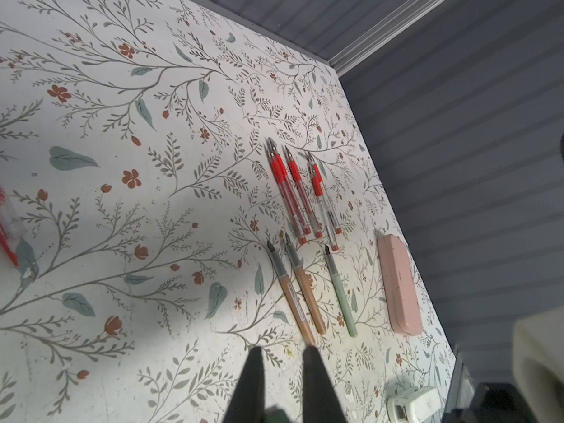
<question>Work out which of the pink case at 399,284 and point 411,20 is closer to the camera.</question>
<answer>the pink case at 399,284</answer>
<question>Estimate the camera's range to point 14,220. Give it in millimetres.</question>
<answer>189 mm</answer>
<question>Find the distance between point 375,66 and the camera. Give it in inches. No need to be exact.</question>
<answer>30 in</answer>
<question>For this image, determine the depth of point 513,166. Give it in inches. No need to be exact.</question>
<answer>25 in</answer>
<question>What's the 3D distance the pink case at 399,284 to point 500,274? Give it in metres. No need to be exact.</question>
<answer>0.31 m</answer>
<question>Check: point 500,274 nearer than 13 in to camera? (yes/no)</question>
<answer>no</answer>
